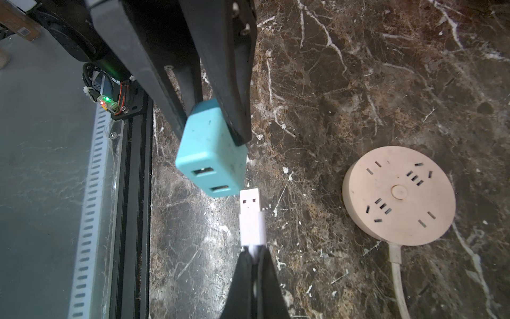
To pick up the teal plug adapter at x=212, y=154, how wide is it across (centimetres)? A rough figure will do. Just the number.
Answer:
3
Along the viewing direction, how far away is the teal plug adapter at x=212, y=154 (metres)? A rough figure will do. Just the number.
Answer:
0.09
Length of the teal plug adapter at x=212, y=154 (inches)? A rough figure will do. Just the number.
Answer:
2
